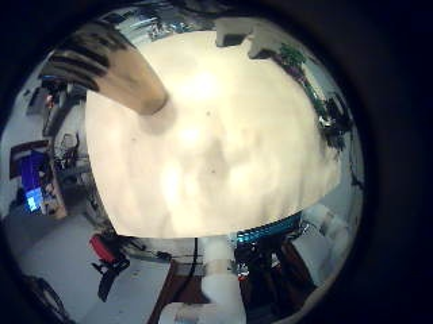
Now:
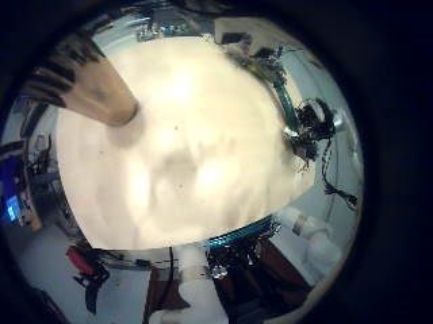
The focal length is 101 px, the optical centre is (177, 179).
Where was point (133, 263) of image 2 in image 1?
[154, 255]
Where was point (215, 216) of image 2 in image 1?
[246, 208]
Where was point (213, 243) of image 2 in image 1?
[240, 239]
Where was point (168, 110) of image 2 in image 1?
[197, 98]
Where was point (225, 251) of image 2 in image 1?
[248, 250]
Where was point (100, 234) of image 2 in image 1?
[128, 222]
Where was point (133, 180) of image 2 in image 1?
[164, 168]
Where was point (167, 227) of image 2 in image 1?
[196, 217]
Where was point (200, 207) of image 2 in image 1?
[232, 197]
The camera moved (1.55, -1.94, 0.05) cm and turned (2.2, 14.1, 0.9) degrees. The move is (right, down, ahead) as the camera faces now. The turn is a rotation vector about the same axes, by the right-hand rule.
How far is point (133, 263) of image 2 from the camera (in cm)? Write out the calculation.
In image 1: (154, 255)
Lens distortion: too large to triangulate
Estimated depth ≈ 121.0 cm
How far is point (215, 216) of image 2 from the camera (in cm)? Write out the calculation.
In image 1: (246, 208)
Lens distortion: too large to triangulate
Estimated depth ≈ 25.5 cm
